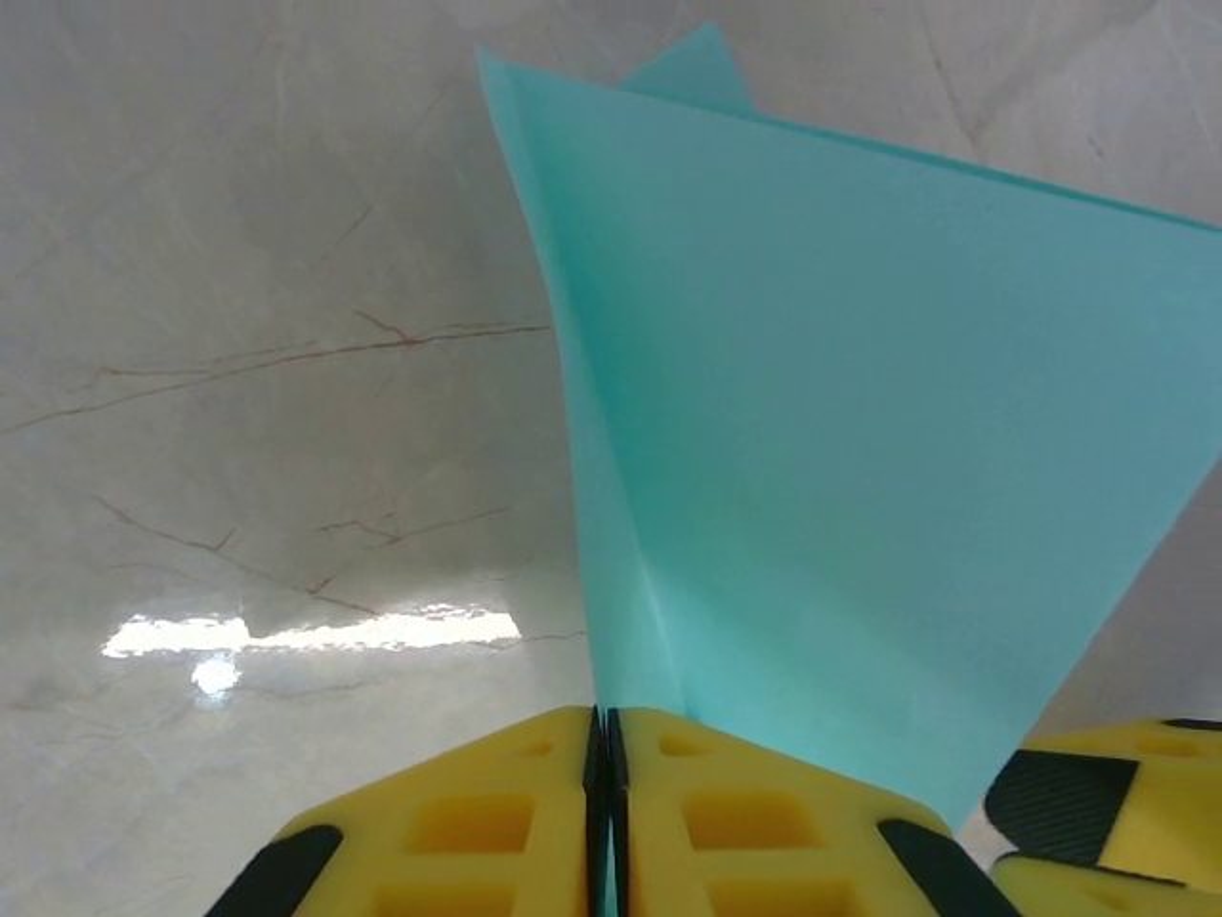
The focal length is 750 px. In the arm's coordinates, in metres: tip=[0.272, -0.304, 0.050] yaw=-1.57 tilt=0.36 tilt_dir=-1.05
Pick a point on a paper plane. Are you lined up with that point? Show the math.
Paper plane: pixel (860, 478)
Spot straight below the gripper: (543, 627)
Gap right in the picture ≈ 0.056 m
Gap up in the picture ≈ 0.020 m
Picture right, in the arm's axes = (cos(yaw), sin(yaw)) = (cos(-1.57), sin(-1.57)) = (0.001, -1.000)
Picture up, in the arm's axes = (-sin(yaw), cos(yaw)) = (1.000, 0.001)
Move = gap right * picture right + gap up * picture up = 0.056 * (0.001, -1.000) + 0.020 * (1.000, 0.001) = (0.020, -0.056) m
Goal = tip + move = (0.272, -0.304) + (0.020, -0.056) = (0.292, -0.360) m
Length of the move = sqrt(0.020^2 + (-0.056)^2) = 0.059 m
Lined up (within 0.02 m)? 0.059 >= 0.02, so no
